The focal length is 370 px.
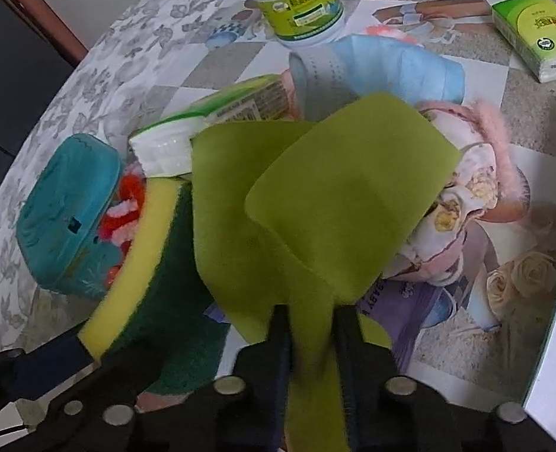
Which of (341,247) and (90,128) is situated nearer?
(341,247)

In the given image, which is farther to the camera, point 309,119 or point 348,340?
point 309,119

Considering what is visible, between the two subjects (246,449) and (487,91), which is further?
(487,91)

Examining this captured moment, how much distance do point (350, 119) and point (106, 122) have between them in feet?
1.07

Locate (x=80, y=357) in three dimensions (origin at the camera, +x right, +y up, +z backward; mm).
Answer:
(-90, -59, -140)

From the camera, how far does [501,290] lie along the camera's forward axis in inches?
5.51

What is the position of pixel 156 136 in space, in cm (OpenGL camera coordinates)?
(-4.8, 3.5, -13.4)

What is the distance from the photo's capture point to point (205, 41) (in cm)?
33.9

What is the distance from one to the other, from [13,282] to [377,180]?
1.344 feet

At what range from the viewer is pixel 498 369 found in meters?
0.13

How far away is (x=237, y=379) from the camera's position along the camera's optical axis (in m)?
0.08

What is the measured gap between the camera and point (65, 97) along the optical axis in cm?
47.9

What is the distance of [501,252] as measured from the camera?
0.15 meters

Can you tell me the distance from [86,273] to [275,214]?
11.4 centimetres

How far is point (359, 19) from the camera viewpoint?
25.5 centimetres

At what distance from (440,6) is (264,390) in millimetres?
285

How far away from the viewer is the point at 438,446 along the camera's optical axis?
0.182 ft
